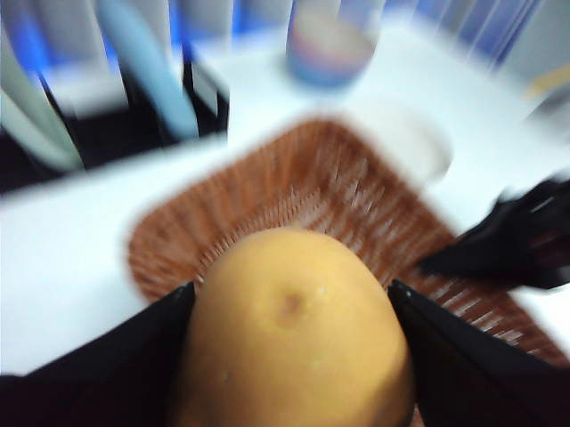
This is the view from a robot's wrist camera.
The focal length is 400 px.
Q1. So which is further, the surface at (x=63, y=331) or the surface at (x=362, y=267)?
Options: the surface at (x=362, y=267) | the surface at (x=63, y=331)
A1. the surface at (x=63, y=331)

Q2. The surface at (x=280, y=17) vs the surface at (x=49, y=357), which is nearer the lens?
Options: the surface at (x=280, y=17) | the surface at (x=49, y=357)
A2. the surface at (x=49, y=357)

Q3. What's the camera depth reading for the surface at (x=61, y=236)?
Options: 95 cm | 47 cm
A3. 47 cm

